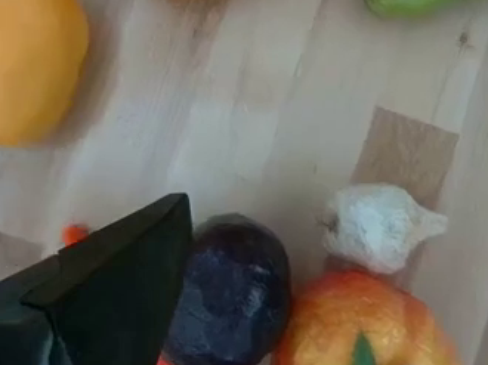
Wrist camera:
Q1. If you faced the camera, which of your ears, right or left, would be nearer to the orange-red tomato at 363,345?
A1. left

Q2. After exchanging the two side halves of this picture, would the right half contain the white garlic?
A2. no

Q3. Suppose a fan blew on the white garlic from the side that faces away from the centre of the picture. Which way would it get pushed, right or left?
A3. left

